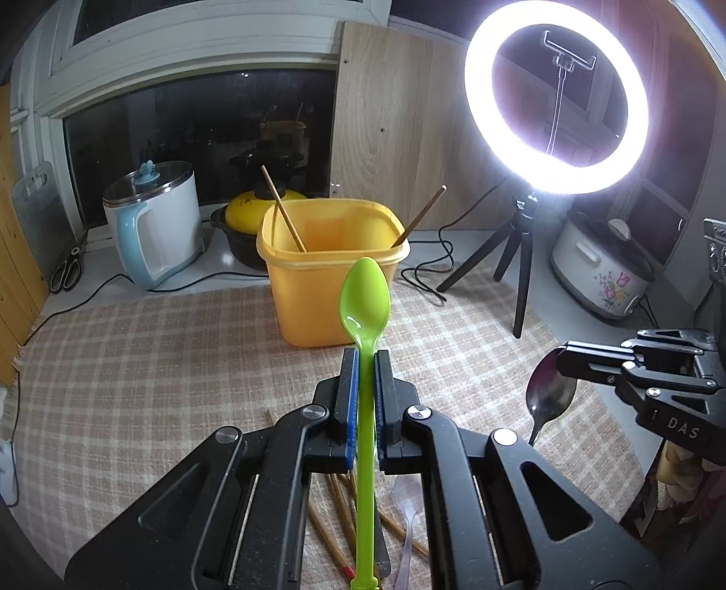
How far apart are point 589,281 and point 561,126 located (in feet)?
1.120

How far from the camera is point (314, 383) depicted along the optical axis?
11.33 inches

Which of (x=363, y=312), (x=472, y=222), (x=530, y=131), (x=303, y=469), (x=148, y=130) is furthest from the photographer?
(x=472, y=222)

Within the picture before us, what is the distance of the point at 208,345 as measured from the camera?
0.980ft

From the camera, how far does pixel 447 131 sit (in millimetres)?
479

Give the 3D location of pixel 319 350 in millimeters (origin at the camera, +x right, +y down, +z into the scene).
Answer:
(-52, 75, 323)

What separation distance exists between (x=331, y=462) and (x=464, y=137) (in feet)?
1.974

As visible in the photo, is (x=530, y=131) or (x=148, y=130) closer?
(x=530, y=131)

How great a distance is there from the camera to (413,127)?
45.6 cm

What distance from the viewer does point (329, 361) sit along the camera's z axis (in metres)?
0.313

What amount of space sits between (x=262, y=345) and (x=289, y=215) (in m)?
0.155

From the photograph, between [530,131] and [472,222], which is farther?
[472,222]

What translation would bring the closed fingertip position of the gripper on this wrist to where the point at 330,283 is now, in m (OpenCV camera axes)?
(-0.030, -0.038, 0.122)

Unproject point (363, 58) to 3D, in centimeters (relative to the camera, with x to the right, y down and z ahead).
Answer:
(-0.1, -38.3, 35.4)

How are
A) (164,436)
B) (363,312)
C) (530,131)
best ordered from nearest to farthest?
(363,312), (164,436), (530,131)

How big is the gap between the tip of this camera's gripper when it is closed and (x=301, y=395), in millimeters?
177

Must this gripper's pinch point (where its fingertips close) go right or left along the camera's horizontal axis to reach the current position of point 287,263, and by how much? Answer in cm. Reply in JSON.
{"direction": "left", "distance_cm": 6.2}

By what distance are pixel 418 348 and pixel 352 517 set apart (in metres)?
0.218

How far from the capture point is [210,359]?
0.285 meters

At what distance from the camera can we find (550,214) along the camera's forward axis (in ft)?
2.961

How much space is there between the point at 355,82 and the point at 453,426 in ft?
1.616

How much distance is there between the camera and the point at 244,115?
0.430m

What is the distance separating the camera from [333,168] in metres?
0.458

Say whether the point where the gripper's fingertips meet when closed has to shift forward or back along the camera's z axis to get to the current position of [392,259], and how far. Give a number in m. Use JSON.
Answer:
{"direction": "forward", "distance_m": 0.118}

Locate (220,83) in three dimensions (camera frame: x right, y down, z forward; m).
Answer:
(-0.267, -0.378, 0.366)

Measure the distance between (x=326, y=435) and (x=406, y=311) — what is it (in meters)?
0.330

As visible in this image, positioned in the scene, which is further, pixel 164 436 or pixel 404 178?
pixel 404 178
